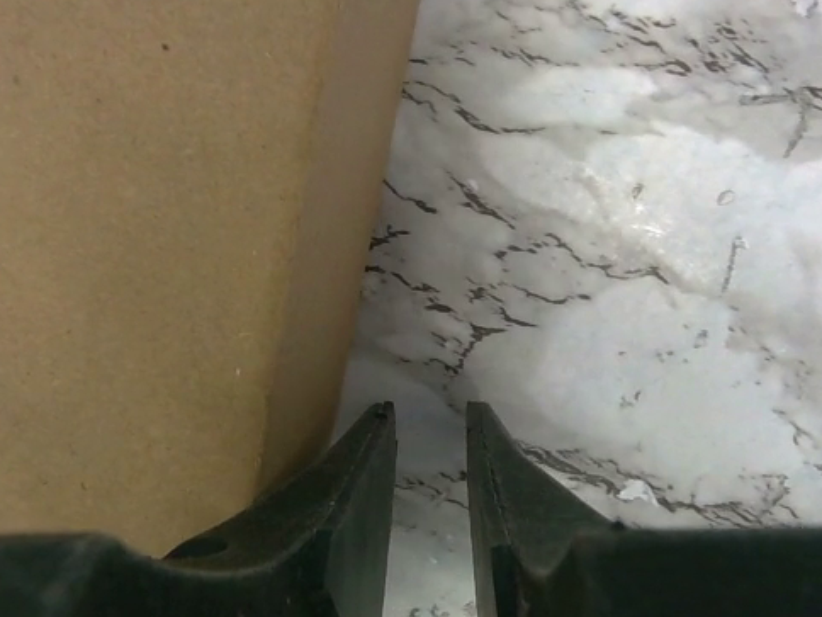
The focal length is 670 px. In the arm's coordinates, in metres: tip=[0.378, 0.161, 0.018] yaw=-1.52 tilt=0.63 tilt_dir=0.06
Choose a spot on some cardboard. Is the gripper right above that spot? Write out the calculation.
Cardboard: pixel (153, 99)
Spot straight below the gripper: (430, 410)
Error right in the image ≈ -0.043 m
Error up in the image ≈ 0.065 m
Image right, in the arm's axes = (cos(yaw), sin(yaw)) = (cos(-1.52), sin(-1.52)) = (0.051, -0.999)
Image up, in the arm's axes = (-sin(yaw), cos(yaw)) = (0.999, 0.051)
Move = error right · image right + error up · image up = -0.043 · (0.051, -0.999) + 0.065 · (0.999, 0.051) = (0.063, 0.046) m
New position = tip + move = (0.378, 0.161) + (0.063, 0.046) = (0.441, 0.207) m
Length of the move = √(0.063² + 0.046²) = 0.078 m
Lined up (within 0.02 m)? 0.078 ≥ 0.02, so no
